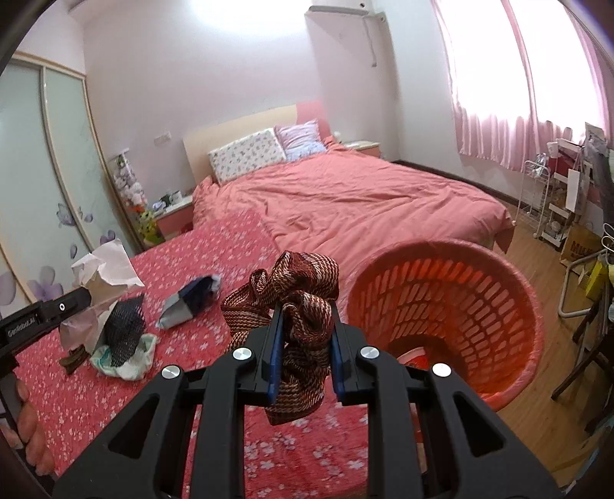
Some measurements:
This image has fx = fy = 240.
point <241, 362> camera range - 0.06 meters
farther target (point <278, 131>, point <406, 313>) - Point <278, 131>
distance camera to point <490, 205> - 0.83 meters
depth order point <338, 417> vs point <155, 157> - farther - Point <155, 157>
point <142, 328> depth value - 0.27 meters
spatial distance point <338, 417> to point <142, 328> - 0.29 meters
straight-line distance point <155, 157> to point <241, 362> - 2.42 meters
